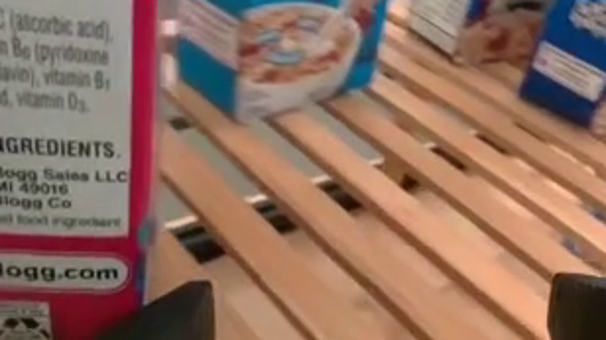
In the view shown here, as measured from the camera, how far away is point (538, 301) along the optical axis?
0.187m

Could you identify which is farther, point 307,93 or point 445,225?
point 307,93

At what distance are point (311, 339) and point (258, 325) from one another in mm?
14

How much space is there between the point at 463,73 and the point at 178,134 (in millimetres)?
153

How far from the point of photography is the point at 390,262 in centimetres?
19.2

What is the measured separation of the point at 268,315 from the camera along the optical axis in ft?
0.542

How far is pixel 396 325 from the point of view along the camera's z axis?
172mm

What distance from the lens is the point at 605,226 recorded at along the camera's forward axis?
227 millimetres

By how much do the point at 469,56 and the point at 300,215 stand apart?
0.160m

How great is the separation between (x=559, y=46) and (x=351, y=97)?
0.094 m

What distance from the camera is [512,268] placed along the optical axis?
0.204 m

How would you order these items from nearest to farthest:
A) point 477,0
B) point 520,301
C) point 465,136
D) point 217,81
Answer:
1. point 520,301
2. point 217,81
3. point 465,136
4. point 477,0

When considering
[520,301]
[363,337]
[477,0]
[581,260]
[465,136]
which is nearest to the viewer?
[363,337]

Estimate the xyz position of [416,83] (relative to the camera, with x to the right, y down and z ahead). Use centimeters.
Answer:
(5.2, -4.0, 29.6)

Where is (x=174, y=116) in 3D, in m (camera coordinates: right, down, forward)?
(-0.048, -0.020, 0.239)

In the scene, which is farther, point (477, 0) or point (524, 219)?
point (477, 0)

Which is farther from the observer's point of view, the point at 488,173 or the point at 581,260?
the point at 488,173

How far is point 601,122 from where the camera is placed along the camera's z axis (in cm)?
27.5

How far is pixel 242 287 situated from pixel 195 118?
85 mm

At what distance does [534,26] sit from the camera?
326mm

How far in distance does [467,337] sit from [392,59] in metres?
0.170

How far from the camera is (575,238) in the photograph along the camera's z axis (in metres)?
0.219

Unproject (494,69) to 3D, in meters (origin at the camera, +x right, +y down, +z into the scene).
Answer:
(0.098, -0.051, 0.324)
